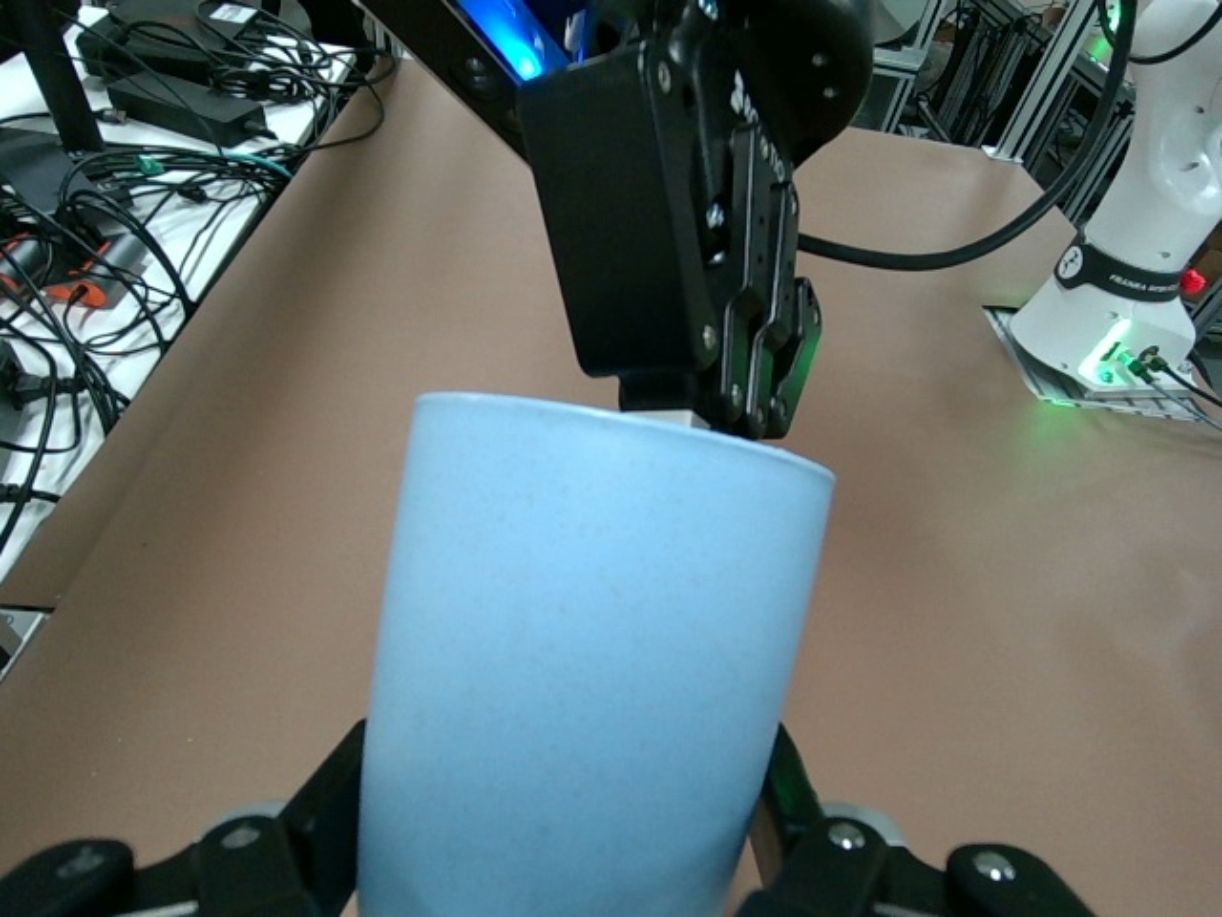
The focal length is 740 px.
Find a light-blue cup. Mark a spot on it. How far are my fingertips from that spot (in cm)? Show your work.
Where the fingertips would meet: pixel (570, 746), depth ≈ 16.4 cm
Light-blue cup: pixel (600, 581), depth ≈ 14.8 cm
Forward = object depth - fingertip depth = 14.8 - 16.4 = -1.6 cm
Right of the fingertips ≈ 0.7 cm
Down from the fingertips ≈ -3.9 cm
Straight-line distance = √(forward² + right² + down²) = √((-1.6)² + 0.7² + (-3.9)²) = 4.3 cm
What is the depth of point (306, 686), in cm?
49.4
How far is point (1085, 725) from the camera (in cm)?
55.8
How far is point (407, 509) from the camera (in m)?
0.170
